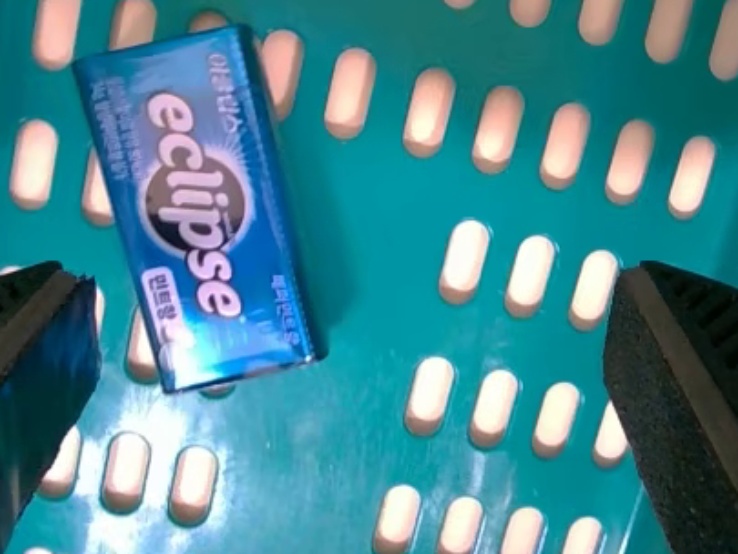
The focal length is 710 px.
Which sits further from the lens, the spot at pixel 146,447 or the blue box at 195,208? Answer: The spot at pixel 146,447 lies farther out.
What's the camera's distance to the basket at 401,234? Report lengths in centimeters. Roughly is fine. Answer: Somewhere near 18 cm.
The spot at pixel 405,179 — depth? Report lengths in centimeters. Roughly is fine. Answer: Somewhere near 18 cm.
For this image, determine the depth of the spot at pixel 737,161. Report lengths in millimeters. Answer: It's about 183 mm away.
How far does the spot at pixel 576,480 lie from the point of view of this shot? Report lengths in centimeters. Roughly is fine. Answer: The camera is 20 cm from the spot at pixel 576,480.
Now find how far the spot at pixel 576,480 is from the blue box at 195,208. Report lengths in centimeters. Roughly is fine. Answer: That's roughly 13 cm.
